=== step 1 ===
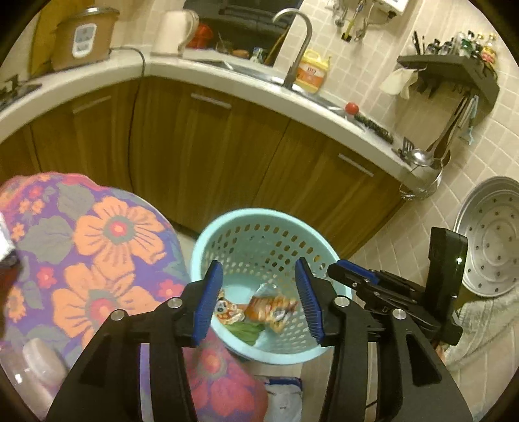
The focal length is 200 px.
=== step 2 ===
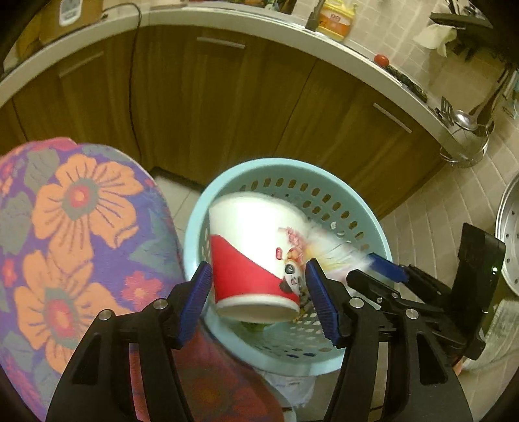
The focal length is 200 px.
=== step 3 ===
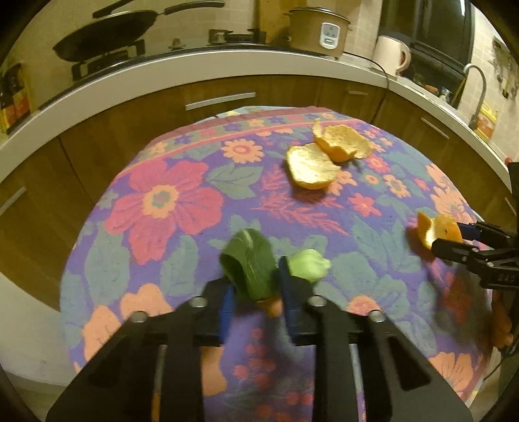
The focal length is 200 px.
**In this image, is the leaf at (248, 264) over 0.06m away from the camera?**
Yes.

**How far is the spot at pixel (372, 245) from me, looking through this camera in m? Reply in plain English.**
From where the picture was taken, the spot at pixel (372, 245) is about 0.163m away.

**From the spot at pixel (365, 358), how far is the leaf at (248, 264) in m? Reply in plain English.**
The distance of the spot at pixel (365, 358) from the leaf at (248, 264) is about 0.075m.

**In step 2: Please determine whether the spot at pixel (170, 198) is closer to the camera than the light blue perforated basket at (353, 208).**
No.

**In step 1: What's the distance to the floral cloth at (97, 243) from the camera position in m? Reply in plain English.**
The floral cloth at (97, 243) is at a depth of 0.164m.

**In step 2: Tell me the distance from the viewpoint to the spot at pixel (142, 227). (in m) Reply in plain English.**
The spot at pixel (142, 227) lies at roughly 0.124m from the camera.

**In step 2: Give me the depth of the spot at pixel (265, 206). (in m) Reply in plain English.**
The camera's distance to the spot at pixel (265, 206) comes out to 0.128m.

